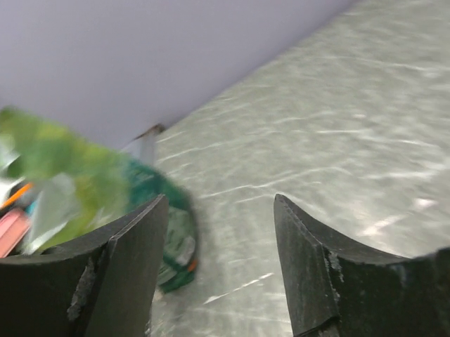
Prompt: left or right of the gripper, the crinkly green bag at (114, 182)? Tell me briefly.
Response: Left, judging by the image.

Prompt: Tell me whether the jaws would still fall short of the crinkly green bag at (114, 182) once pushed 9 centimetres along their axis.
Response: yes

